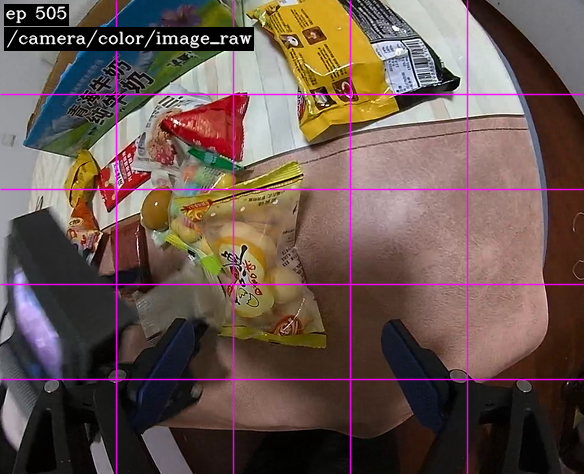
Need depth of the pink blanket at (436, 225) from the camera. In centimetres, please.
Looks like 17.4cm.
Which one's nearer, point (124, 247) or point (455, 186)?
The nearer one is point (455, 186).
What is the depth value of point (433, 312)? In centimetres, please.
About 17.1cm from the camera.
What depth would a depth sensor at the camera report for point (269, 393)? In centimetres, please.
The camera is 20.5cm from point (269, 393).
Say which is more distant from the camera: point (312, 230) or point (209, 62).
My answer is point (209, 62).
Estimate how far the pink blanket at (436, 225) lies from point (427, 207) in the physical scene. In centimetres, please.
Roughly 1.5cm.
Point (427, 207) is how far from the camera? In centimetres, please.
It's 17.6cm away.
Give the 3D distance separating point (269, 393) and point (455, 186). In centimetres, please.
Straight line: 23.5cm.
